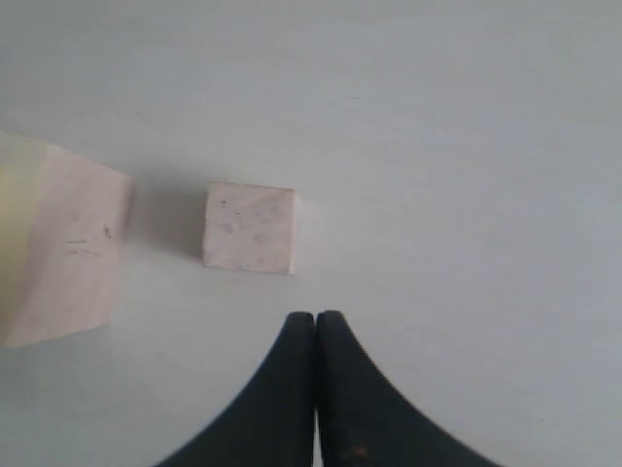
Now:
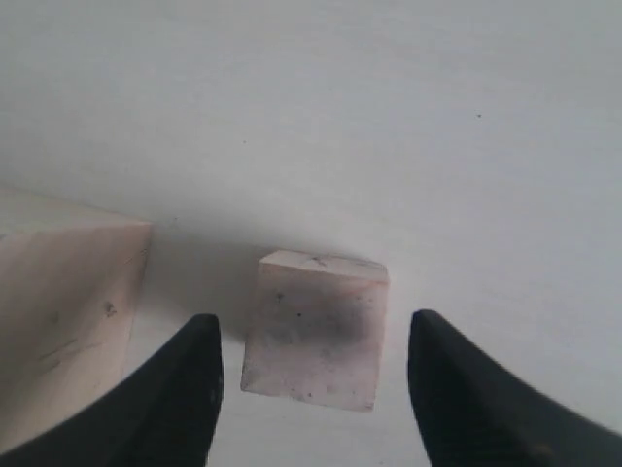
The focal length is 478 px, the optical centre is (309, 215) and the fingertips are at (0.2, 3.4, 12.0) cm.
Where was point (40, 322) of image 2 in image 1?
[66, 215]
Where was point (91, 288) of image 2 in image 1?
[96, 208]
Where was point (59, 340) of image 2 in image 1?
[77, 235]
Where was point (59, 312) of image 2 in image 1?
[77, 215]
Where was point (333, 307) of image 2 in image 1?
[259, 207]
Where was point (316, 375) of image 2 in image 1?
[250, 252]
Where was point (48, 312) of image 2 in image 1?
[70, 212]
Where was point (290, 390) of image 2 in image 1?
[234, 263]
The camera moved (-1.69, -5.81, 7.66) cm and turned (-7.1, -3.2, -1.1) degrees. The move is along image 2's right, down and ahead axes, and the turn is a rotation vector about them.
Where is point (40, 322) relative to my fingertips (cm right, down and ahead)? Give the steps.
Match in image 1: (66, 215)
Lens distortion: small
With the camera's turn undone = (66, 215) rotated by (7.1, 3.2, 1.1) degrees = (98, 152)
Parallax in y = 152 - 322 = -170 px
Pixels from centre = 152 - 215 = -63 px
Depth = (focal length * move down - pixels from centre * move ahead) / parallax = (478 * (-5.81) - (-63) * 7.66) / (-170) = (-2777.18 - (-482.58)) / (-170) = -2294.6 / (-170) = 13.5 cm
Right of the camera = (x - centre x) * depth / focal length = (40 - 309) * 13.5 / 478 = -7.6 cm
Down from the camera = (y - centre y) * depth / focal length = (322 - 215) * 13.5 / 478 = 3.0 cm
Offset = (right, down, depth) - fingertips = (-7.6, 3.0, 13.5) - (0.2, 3.4, 12.0) = (-7.8, -0.4, 1.5) cm
Between the fingers? no
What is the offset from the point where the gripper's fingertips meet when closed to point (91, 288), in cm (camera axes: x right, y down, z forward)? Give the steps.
Match in image 1: (96, 208)
Lens distortion: small
With the camera's turn undone = (96, 208) rotated by (7.1, 3.2, 1.1) degrees = (126, 145)
Parallax in y = 145 - 288 = -143 px
Pixels from centre = 145 - 215 = -70 px
Depth = (focal length * move down - pixels from centre * move ahead) / parallax = (478 * (-5.81) - (-70) * 7.66) / (-143) = (-2777.18 - (-536.2)) / (-143) = -2240.98 / (-143) = 15.7 cm
Right of the camera = (x - centre x) * depth / focal length = (91 - 309) * 15.7 / 478 = -7.2 cm
Down from the camera = (y - centre y) * depth / focal length = (288 - 215) * 15.7 / 478 = 2.4 cm
Offset = (right, down, depth) - fingertips = (-7.2, 2.4, 15.7) - (0.2, 3.4, 12.0) = (-7.4, -1.0, 3.7) cm
Between the fingers? no
